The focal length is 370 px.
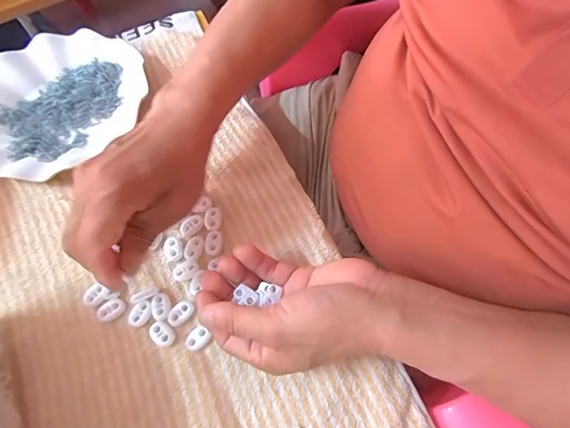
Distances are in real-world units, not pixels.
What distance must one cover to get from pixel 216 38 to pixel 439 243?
0.249m

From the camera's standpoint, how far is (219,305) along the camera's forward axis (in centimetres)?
25.5

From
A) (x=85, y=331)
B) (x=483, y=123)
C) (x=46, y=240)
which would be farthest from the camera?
(x=46, y=240)

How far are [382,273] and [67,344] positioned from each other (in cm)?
26.5

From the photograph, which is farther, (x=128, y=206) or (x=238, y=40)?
(x=238, y=40)

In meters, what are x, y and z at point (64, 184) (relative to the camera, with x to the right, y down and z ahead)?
(-0.211, -0.029, 0.379)

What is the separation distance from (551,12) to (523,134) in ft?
0.214

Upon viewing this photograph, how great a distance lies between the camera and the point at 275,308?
23.6cm

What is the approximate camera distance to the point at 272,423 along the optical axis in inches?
11.00

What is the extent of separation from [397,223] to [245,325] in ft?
0.463

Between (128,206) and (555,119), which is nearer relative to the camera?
(555,119)

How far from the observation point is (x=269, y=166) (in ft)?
1.203

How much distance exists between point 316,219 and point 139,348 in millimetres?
183

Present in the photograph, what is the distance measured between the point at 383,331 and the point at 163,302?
190mm

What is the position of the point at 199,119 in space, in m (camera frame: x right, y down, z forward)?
(-0.065, -0.073, 0.294)

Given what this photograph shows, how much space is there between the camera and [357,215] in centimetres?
33.2

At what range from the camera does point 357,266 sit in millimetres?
259

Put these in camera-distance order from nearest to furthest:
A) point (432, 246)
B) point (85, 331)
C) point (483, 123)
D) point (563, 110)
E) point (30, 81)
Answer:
point (563, 110) → point (483, 123) → point (432, 246) → point (85, 331) → point (30, 81)

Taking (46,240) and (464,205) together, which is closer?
(464,205)

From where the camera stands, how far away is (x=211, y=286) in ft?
0.930

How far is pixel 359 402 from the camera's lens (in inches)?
10.93

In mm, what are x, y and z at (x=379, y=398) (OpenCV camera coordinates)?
(72, 140, 274)

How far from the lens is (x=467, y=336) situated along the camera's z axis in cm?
22.8
